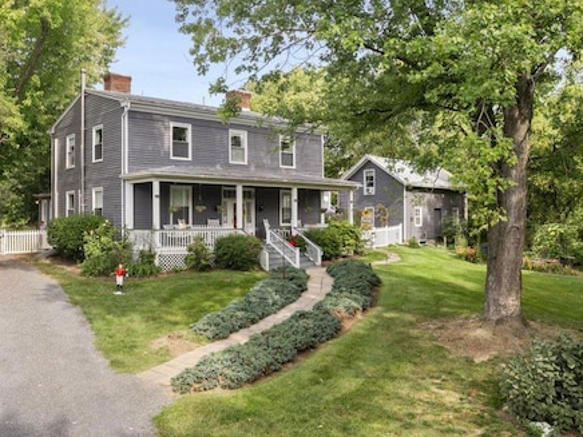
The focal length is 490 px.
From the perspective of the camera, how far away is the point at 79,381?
739cm

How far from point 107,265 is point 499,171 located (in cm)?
1273

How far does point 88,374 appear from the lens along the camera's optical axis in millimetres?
7704

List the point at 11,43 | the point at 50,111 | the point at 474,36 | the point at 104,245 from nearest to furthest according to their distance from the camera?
the point at 474,36 < the point at 104,245 < the point at 11,43 < the point at 50,111

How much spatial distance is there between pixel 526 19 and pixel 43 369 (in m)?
9.06

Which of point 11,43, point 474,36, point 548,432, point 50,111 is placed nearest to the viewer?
point 548,432

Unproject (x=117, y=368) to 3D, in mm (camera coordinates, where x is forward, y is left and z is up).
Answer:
(8108, 2981, -2557)

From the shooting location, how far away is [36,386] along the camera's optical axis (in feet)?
23.2

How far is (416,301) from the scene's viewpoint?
12.7 metres

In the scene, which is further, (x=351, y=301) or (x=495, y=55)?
(x=351, y=301)

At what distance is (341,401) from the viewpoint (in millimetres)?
6688

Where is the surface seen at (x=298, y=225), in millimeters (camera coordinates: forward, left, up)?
(23266, -319, -321)

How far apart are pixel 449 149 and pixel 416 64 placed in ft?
10.2

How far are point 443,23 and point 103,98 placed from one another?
16577mm

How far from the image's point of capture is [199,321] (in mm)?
10599

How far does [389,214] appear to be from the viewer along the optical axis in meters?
31.0

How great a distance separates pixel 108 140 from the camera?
65.2 ft

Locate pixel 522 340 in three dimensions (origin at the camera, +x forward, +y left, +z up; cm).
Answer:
(885, -402, -213)

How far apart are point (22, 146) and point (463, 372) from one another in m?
26.0

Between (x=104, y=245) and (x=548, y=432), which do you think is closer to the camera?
(x=548, y=432)

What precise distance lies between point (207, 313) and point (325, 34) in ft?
22.8

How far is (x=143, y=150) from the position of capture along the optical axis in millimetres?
19115
